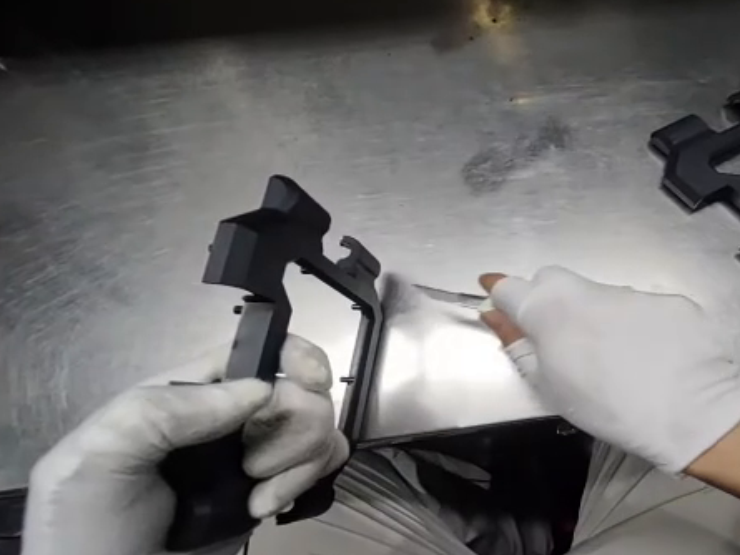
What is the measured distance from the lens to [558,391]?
0.719 feet

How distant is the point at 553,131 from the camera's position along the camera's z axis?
0.381 metres

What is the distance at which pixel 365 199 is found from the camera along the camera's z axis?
400 mm

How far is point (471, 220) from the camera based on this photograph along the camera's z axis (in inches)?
14.38

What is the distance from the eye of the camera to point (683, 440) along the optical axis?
0.180 meters

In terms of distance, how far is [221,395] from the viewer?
0.624 ft

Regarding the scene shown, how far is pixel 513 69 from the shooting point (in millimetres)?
413

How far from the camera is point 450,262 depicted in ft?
1.157

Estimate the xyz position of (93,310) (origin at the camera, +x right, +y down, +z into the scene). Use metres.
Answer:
(-0.161, 0.033, 0.415)

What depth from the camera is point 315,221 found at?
27.7cm

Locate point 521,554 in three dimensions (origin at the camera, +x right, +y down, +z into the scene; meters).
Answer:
(0.164, 0.436, 0.572)
